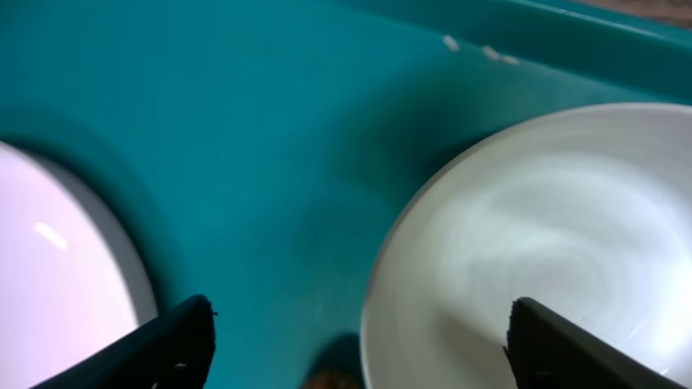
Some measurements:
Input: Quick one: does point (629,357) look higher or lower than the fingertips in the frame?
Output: In the frame, point (629,357) appears lower than the fingertips.
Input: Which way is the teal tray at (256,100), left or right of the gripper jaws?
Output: left
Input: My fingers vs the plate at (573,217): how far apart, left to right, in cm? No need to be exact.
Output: 7 cm to the right, approximately.
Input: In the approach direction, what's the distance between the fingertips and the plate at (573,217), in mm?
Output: Approx. 41 mm.
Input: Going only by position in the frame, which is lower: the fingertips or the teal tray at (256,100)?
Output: The fingertips are lower in the frame.
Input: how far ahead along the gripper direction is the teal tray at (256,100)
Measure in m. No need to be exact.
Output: It's 0.08 m.
